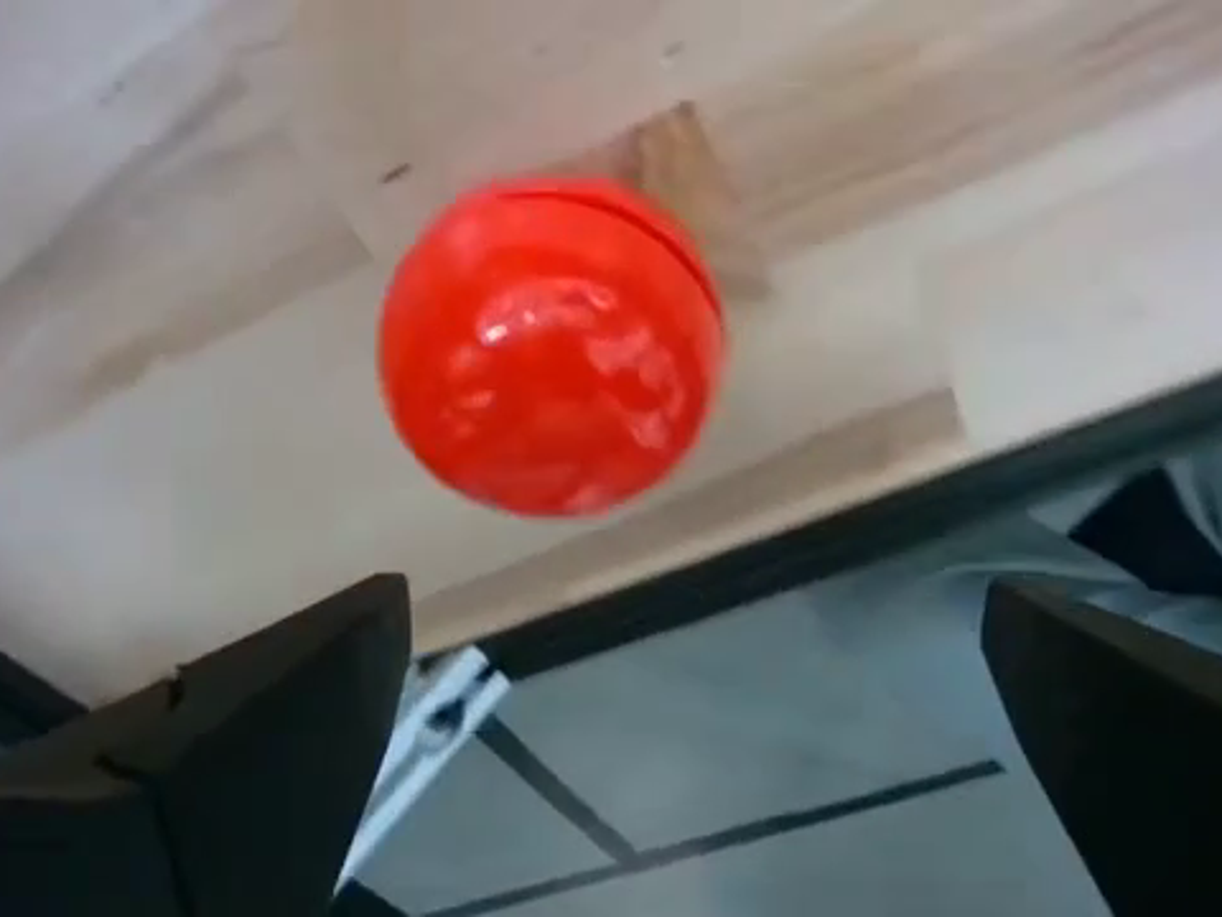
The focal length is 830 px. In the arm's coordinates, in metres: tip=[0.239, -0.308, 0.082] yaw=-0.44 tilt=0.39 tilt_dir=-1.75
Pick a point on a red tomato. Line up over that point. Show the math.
Red tomato: at (546, 345)
Going straight down, the gripper lands at: (669, 461)
Error right in the picture ≈ -0.018 m
Error up in the picture ≈ 0.020 m
Picture right, in the arm's axes = (cos(yaw), sin(yaw)) = (cos(-0.44), sin(-0.44)) = (0.905, -0.426)
Picture up, in the arm's axes = (-sin(yaw), cos(yaw)) = (0.426, 0.905)
Move = error right × picture right + error up × picture up = -0.018 × (0.905, -0.426) + 0.020 × (0.426, 0.905) = (-0.008, 0.026) m
Goal = tip + move = (0.239, -0.308) + (-0.008, 0.026) = (0.231, -0.282) m
Length of the move = √((-0.008)² + 0.026²) = 0.027 m
Lined up before moving (within 0.02 m)? 0.027 ≥ 0.02, so no
